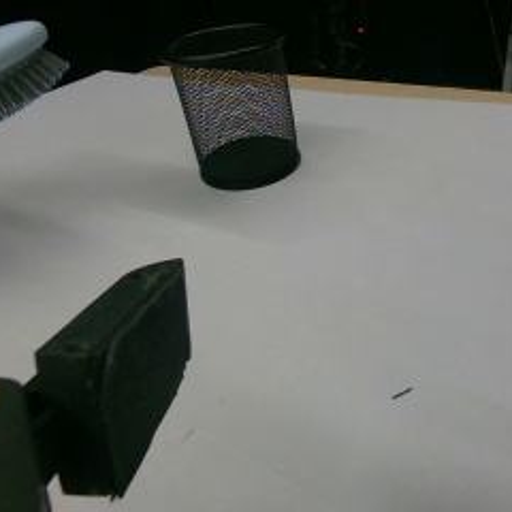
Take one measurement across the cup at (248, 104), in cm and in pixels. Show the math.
Actual span ≈ 7.6 cm
Endpoints: (184, 114), (289, 99)
Span in the image = √((289 - 184)² + (114 - 99)²) = 106 px
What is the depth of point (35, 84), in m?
0.303
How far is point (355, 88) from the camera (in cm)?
56.3
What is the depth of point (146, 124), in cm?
48.0
